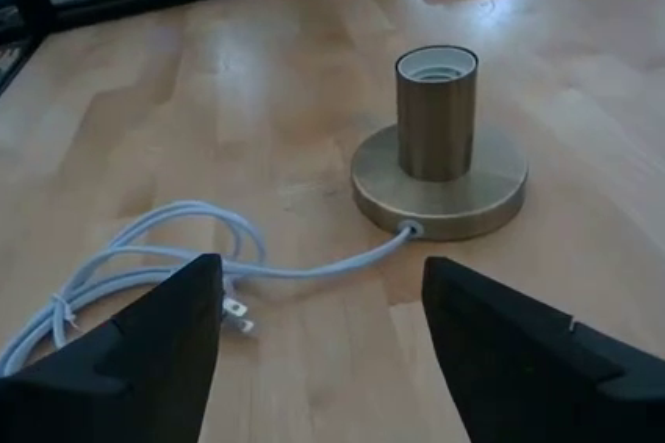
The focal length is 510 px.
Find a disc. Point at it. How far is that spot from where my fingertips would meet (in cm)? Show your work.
Where the fingertips would meet: pixel (325, 272), depth ≈ 10.9 cm
Disc: pixel (463, 207), depth ≈ 25.9 cm
Ahead = object depth − fingertip depth = 25.9 − 10.9 = 15.0 cm
Right of the fingertips ≈ 8.6 cm
Down from the fingertips ≈ -0.7 cm
Distance = √(ahead² + right² + down²) = √(15.0² + 8.6² + (-0.7)²) = 17.3 cm
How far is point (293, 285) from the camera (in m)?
0.26
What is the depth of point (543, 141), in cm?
31.4
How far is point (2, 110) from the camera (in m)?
0.51
